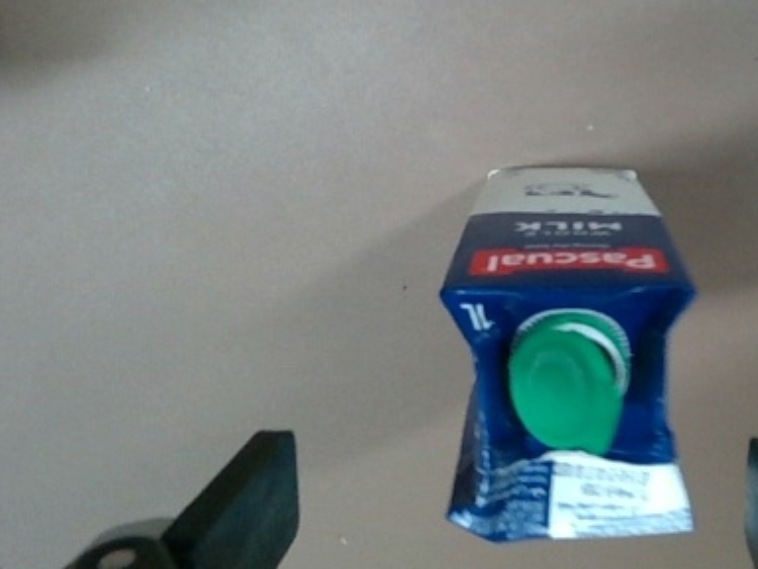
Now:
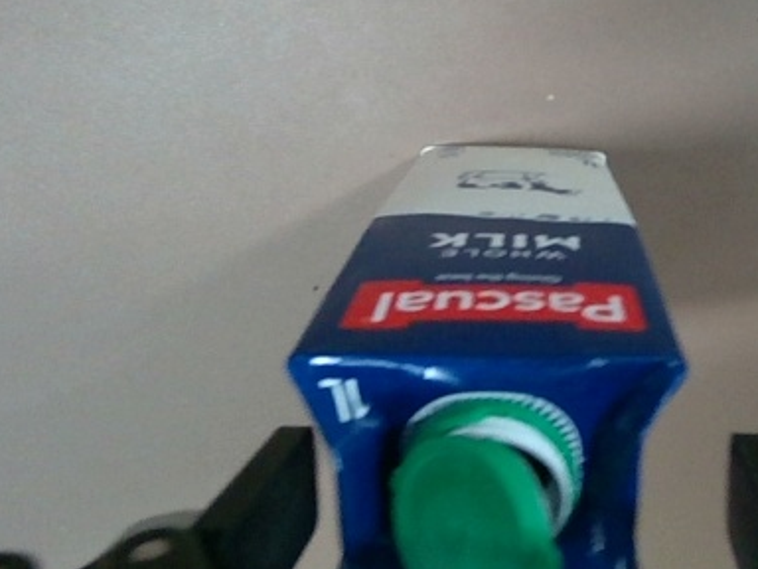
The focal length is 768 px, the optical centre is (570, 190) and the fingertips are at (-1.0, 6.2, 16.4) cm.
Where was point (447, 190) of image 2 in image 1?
[518, 197]
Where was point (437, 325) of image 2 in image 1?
[530, 272]
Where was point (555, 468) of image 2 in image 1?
[613, 354]
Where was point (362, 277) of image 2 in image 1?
[474, 248]
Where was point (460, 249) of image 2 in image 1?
[537, 231]
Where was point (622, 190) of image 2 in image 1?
[649, 195]
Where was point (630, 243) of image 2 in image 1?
[657, 225]
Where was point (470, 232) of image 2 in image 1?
[542, 221]
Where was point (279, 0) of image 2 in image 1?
[376, 59]
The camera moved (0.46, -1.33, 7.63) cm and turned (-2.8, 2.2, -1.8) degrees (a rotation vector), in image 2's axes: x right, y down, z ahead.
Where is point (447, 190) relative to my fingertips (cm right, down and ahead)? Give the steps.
Same point in image 1: (518, 197)
Lens distortion: small
With the camera's turn undone = (518, 197) rotated by (2.8, -2.2, 1.8) degrees = (489, 157)
Parallax in x = 489 - 447 = 42 px
Pixels from centre = 489 - 570 = -81 px
Depth = (focal length × move right - pixels from centre × move ahead) / parallax = (768 × 0.46 - (-81) × 7.63) / 42 = (353.28 - (-618.03)) / 42 = 971.31 / 42 = 23.1 cm
Right of the camera = (x - centre x) × depth / focal length = (447 - 570) × 23.1 / 768 = -3.7 cm
Down from the camera = (y - centre y) × depth / focal length = (190 - 190) × 23.1 / 768 = 0.0 cm
Offset = (right, down, depth) - fingertips = (-3.7, 0.0, 23.1) - (-1.0, 6.2, 16.4) = (-2.7, -6.2, 6.7) cm
Between the fingers? no
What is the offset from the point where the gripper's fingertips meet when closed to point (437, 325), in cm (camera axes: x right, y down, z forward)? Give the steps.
Same point in image 1: (530, 272)
Lens distortion: small
With the camera's turn undone = (530, 272) rotated by (2.8, -2.2, 1.8) degrees = (499, 233)
Parallax in y = 233 - 325 = -92 px
Pixels from centre = 233 - 190 = 43 px
Depth = (focal length × move down - pixels from centre × move ahead) / parallax = (768 × (-1.33) - 43 × 7.63) / (-92) = (-1021.44 - 328.09) / (-92) = -1349.53 / (-92) = 14.7 cm
Right of the camera = (x - centre x) × depth / focal length = (437 - 570) × 14.7 / 768 = -2.5 cm
Down from the camera = (y - centre y) × depth / focal length = (325 - 190) × 14.7 / 768 = 2.6 cm
Offset = (right, down, depth) - fingertips = (-2.5, 2.6, 14.7) - (-1.0, 6.2, 16.4) = (-1.5, -3.6, -1.7) cm
Between the fingers? no
